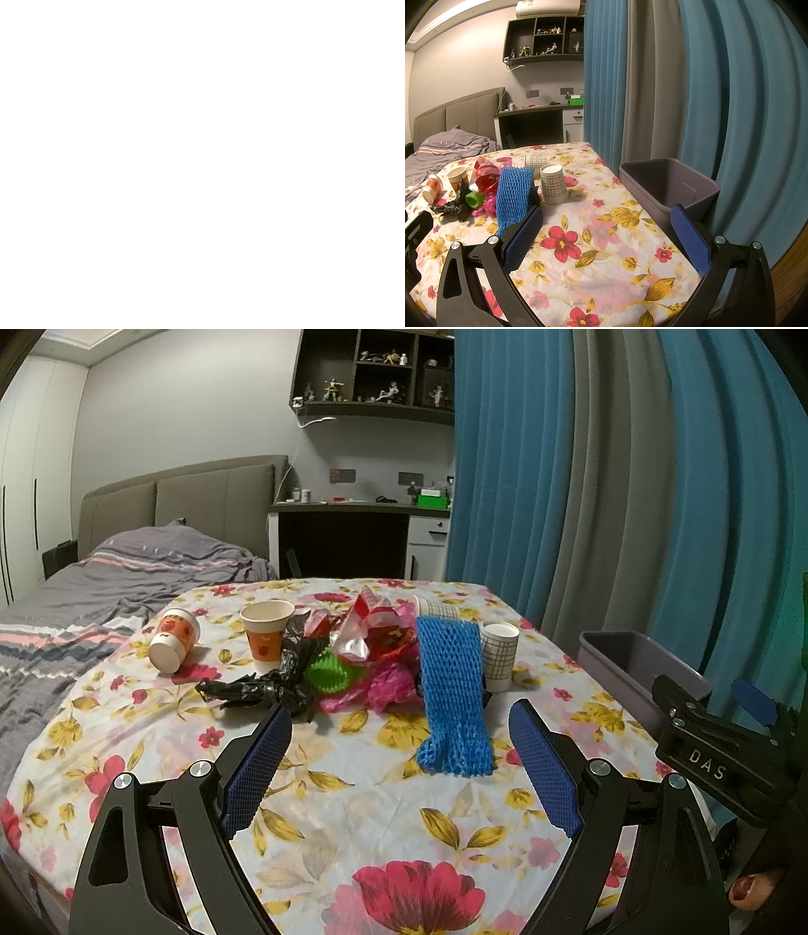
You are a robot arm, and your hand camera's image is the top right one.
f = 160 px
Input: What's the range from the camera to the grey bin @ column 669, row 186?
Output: 20.7 inches
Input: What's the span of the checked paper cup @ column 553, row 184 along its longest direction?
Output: 3.7 inches
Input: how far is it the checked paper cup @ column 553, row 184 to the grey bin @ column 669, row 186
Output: 15.7 inches
